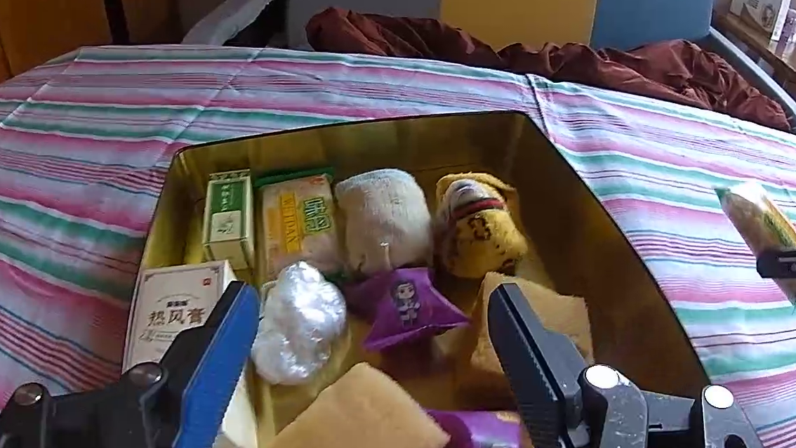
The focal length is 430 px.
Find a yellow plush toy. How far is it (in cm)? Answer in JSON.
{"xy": [477, 235], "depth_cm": 24.4}
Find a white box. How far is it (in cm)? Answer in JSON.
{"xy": [173, 298], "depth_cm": 19.0}
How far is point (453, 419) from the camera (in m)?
0.160
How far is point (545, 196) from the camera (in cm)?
30.5
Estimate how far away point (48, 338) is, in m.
0.212
